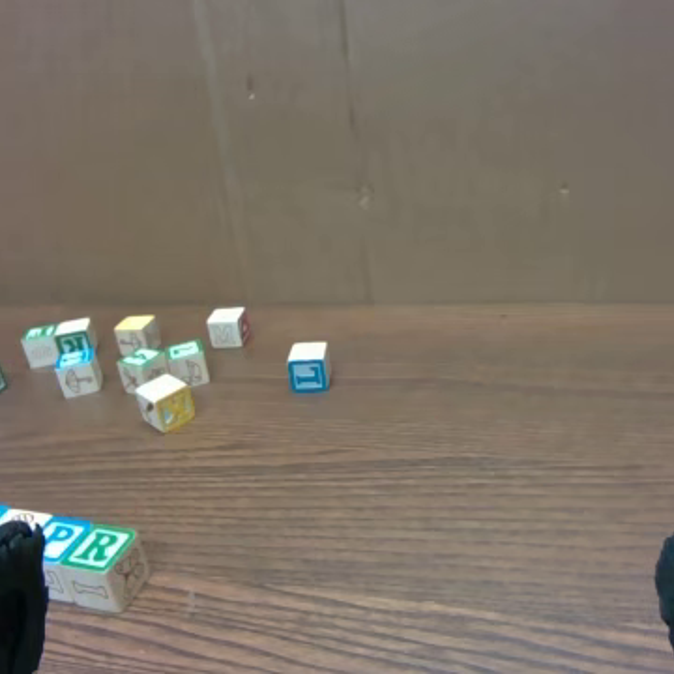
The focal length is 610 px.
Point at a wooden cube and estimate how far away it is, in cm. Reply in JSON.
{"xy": [163, 394], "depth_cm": 45.9}
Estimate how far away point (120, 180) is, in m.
0.669
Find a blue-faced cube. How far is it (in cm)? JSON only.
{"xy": [309, 371], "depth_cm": 49.2}
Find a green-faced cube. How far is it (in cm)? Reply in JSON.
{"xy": [105, 568], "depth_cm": 30.5}
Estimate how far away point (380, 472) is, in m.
0.399
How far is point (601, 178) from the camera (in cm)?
54.7
